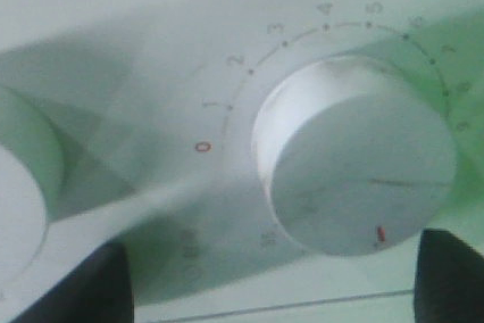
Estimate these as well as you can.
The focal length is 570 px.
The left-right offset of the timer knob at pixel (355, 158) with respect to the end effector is 1.7 cm to the right.
